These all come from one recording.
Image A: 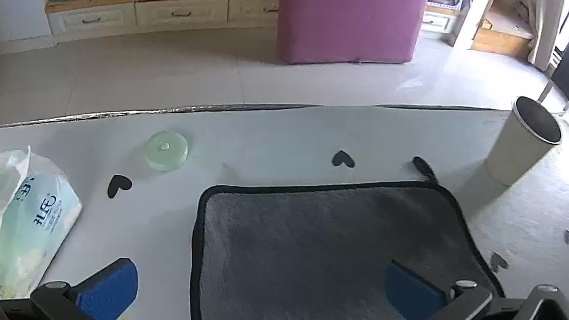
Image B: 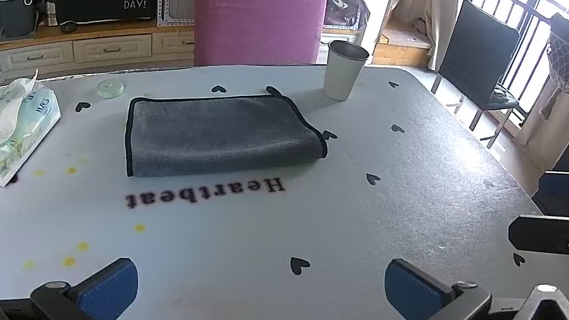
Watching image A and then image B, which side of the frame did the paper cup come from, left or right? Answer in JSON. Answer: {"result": "right"}
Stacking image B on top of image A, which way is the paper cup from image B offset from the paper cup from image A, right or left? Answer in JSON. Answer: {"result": "left"}
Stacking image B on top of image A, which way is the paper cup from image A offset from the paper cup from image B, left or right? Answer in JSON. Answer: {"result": "right"}
